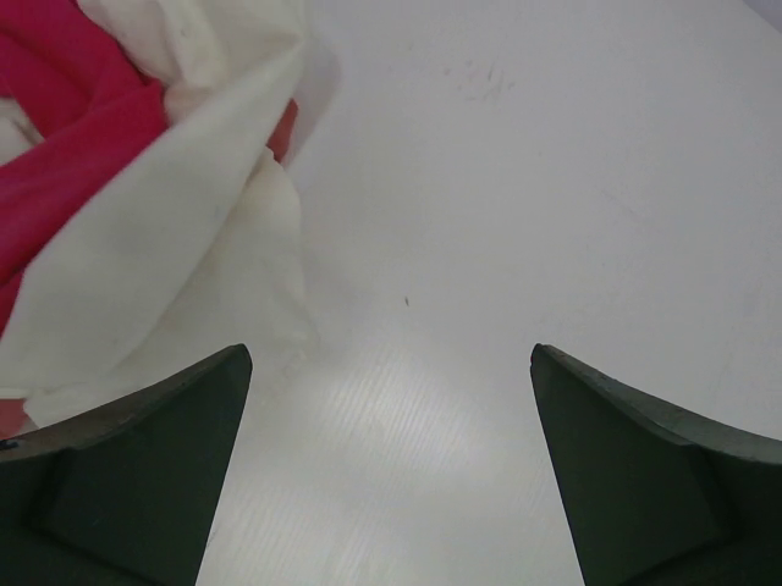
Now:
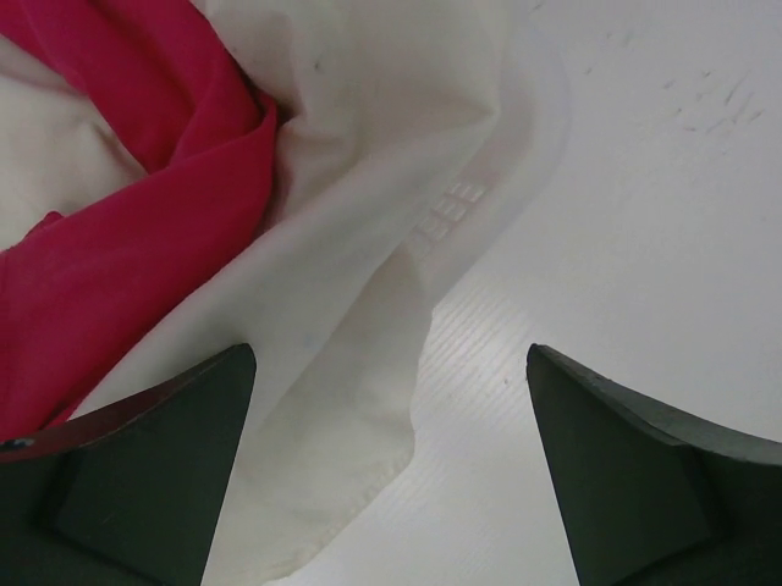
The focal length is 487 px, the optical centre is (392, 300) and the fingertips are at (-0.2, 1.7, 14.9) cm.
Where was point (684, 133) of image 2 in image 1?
[467, 102]
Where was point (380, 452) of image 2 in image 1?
[290, 330]
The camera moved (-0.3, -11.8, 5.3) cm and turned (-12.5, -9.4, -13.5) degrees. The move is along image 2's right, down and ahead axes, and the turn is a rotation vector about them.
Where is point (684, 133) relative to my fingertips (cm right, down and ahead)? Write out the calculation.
Match in image 1: (467, 102)
Lens distortion: small
Without the rotation = (467, 102) rotated by (12.5, 9.4, 13.5) degrees = (633, -11)
Disparity in y = -11 - 133 = -144 px
Pixels from centre = -11 - 300 = -311 px
Depth = (focal length · move down - pixels from centre · move ahead) / disparity = (487 · (-11.8) - (-311) · 5.3) / (-144) = (-5746.6 - (-1648.3)) / (-144) = -4098.3 / (-144) = 28.5 cm
Right of the camera ≈ 17.3 cm
Down from the camera ≈ -9.9 cm
Offset = (right, down, depth) - fingertips = (17.3, -9.9, 28.5) - (-0.2, 1.7, 14.9) = (17.5, -11.6, 13.6) cm
Is that point where the fingertips would close? no
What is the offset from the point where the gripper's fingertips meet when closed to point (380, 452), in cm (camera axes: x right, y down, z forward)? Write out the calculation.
Match in image 1: (290, 330)
Lens distortion: small
Without the rotation = (290, 330) rotated by (12.5, 9.4, 13.5) degrees = (378, 209)
Disparity in y = 209 - 452 = -243 px
Pixels from centre = 209 - 300 = -91 px
Depth = (focal length · move down - pixels from centre · move ahead) / disparity = (487 · (-11.8) - (-91) · 5.3) / (-243) = (-5746.6 - (-482.3)) / (-243) = -5264.3 / (-243) = 21.7 cm
Right of the camera = (x - centre x) · depth / focal length = (380 - 392) · 21.7 / 487 = -0.5 cm
Down from the camera = (y - centre y) · depth / focal length = (452 - 300) · 21.7 / 487 = 6.8 cm
Offset = (right, down, depth) - fingertips = (-0.5, 6.8, 21.7) - (-0.2, 1.7, 14.9) = (-0.3, 5.1, 6.8) cm
Is that point where the fingertips would close? no
